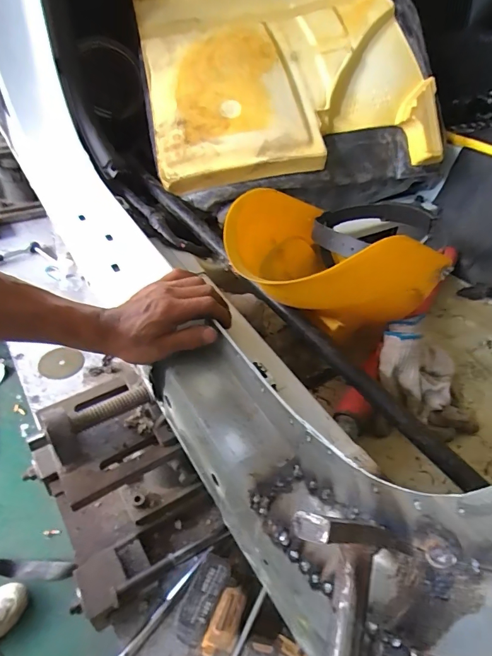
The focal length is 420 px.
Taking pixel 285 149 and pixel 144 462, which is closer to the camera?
pixel 144 462

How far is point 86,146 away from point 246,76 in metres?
0.314

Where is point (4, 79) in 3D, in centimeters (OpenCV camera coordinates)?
(-43.2, -44.3, 75.1)

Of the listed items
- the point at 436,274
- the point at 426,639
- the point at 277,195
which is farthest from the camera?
the point at 277,195

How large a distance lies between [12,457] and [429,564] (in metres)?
1.513

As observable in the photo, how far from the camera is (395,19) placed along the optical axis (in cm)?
85.4

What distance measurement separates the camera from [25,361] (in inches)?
41.29

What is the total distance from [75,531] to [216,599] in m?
0.285

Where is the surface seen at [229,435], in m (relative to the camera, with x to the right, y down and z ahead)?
(-0.016, 0.104, 0.408)

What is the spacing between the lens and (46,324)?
0.420m

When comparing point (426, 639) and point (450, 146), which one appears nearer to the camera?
point (426, 639)

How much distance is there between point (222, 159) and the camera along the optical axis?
715 millimetres

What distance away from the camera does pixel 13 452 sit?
1446 millimetres

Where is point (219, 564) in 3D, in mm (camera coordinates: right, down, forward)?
(-42, 374, 665)

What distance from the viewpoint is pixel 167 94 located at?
0.761 meters

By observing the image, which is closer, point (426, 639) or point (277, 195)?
point (426, 639)

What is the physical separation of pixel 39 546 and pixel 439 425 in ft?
3.957

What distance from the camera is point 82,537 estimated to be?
2.424ft

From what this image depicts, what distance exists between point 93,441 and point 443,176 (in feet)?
2.867

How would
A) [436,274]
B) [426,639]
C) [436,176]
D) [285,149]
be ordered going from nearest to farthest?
[426,639] < [436,274] < [285,149] < [436,176]

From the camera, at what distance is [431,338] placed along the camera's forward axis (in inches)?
26.53

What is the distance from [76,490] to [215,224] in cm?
48.1

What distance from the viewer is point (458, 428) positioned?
1.764ft
